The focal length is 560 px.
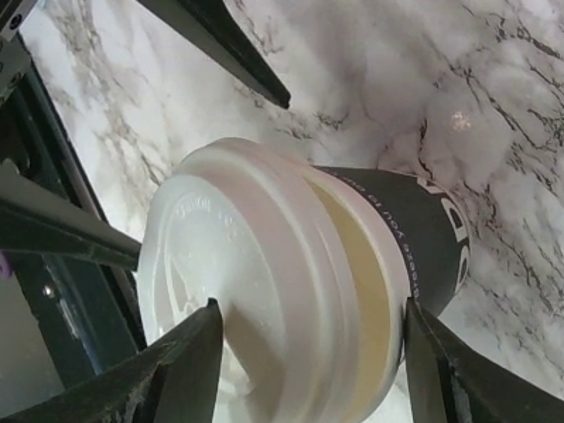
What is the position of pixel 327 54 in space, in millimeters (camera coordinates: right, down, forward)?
(22, -75, 271)

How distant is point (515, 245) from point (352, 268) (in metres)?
0.10

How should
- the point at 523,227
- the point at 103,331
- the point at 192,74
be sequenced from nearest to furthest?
the point at 523,227, the point at 192,74, the point at 103,331

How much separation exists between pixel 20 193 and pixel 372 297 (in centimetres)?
11.2

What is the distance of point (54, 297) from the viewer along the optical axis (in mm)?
481

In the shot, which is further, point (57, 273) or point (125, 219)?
point (57, 273)

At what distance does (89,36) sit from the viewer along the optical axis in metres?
0.40

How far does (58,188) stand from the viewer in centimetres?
45.5

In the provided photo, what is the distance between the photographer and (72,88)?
0.42 metres

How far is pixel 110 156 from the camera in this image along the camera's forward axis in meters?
0.40

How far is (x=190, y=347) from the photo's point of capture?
4.58 inches

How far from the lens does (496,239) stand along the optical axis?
0.739 feet

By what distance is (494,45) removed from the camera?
217mm

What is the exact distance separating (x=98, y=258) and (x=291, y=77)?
15.0 cm

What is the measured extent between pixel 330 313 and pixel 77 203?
351 mm

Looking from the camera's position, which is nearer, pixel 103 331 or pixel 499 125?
pixel 499 125

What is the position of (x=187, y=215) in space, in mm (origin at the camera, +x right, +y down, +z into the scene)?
(-26, 1, 159)

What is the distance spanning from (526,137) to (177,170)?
0.445ft

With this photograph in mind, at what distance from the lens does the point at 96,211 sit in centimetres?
42.4

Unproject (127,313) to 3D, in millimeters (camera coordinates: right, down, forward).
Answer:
(-115, 77, 424)

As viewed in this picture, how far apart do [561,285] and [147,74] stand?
0.895 feet

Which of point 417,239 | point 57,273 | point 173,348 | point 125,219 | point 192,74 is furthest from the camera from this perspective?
point 57,273

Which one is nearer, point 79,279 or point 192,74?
point 192,74
